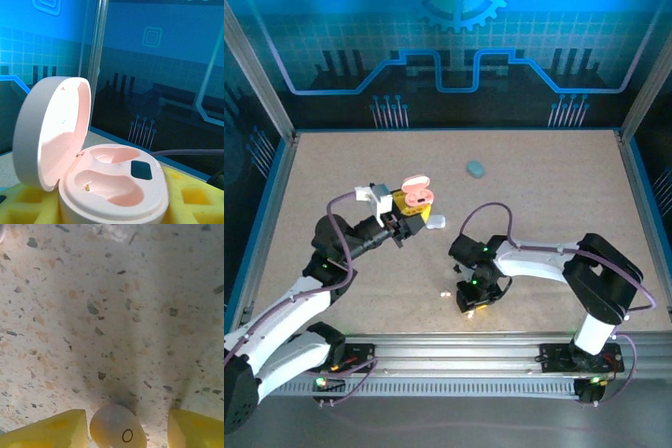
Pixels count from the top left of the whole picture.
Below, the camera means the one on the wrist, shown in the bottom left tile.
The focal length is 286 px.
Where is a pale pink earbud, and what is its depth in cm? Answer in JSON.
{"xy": [118, 435], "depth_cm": 8.6}
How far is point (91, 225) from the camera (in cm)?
6.5
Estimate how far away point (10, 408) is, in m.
0.121
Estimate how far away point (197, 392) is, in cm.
8.2
